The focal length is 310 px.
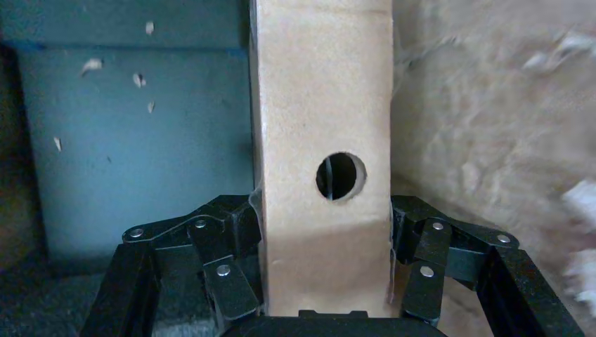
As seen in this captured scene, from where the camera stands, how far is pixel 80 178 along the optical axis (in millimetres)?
225

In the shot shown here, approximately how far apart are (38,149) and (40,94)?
0.126 ft

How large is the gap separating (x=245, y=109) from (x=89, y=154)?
0.119 meters

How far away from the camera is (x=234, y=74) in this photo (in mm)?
238

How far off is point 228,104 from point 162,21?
73mm

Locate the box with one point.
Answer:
(320, 126)

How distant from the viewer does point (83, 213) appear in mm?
230

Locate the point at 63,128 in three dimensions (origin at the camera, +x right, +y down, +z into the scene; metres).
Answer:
(-0.169, -0.031, 0.217)

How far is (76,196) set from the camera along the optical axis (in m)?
0.227

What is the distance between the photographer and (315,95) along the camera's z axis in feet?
0.370

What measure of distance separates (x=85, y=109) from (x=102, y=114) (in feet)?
0.036

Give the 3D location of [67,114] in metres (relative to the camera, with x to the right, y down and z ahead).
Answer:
(-0.165, -0.041, 0.215)

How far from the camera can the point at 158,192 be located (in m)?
0.240

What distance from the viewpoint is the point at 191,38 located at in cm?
22.3

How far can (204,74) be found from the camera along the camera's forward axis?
0.233 metres
